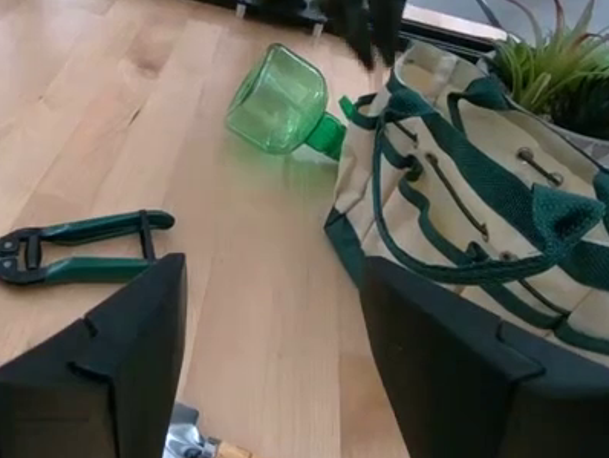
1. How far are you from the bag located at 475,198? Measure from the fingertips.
About 0.17 m straight-line.
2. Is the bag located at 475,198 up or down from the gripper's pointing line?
The gripper should go down.
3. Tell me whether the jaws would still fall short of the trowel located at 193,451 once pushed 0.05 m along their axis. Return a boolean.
true
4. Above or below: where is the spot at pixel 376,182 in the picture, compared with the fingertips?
The spot at pixel 376,182 appears above the fingertips in the picture.
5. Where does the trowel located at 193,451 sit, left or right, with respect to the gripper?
Left, I think.
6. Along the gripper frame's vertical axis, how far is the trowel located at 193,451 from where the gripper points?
It's 0.16 m down in the gripper's frame.
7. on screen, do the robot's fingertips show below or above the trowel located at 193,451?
The robot's fingertips appear above the trowel located at 193,451 in the picture.
